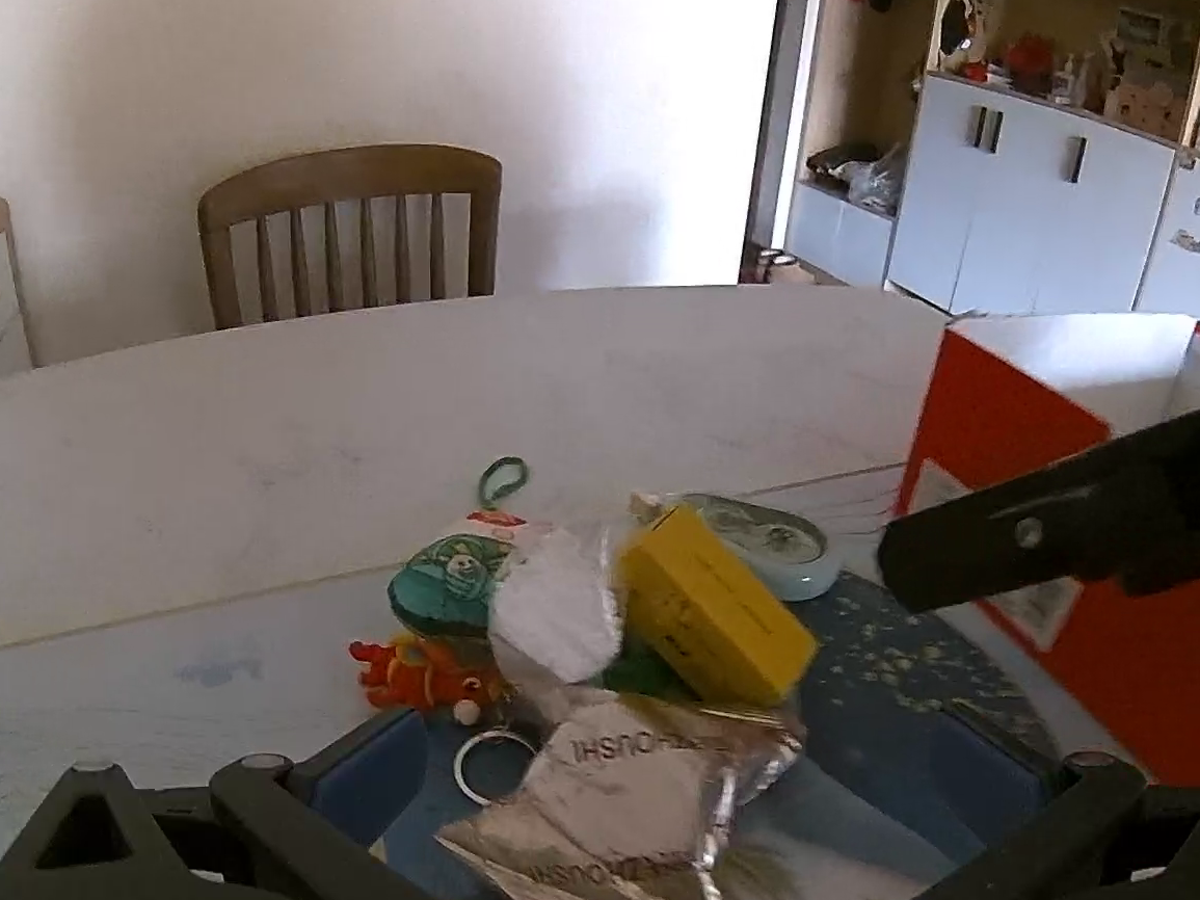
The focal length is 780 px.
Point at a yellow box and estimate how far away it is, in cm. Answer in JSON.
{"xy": [700, 609], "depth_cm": 24.9}
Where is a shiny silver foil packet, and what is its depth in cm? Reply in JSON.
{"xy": [614, 829], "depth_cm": 19.1}
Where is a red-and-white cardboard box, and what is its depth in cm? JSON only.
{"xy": [1185, 669], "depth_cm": 24.5}
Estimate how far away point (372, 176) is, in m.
0.979
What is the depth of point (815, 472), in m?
0.421
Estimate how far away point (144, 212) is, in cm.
88.5
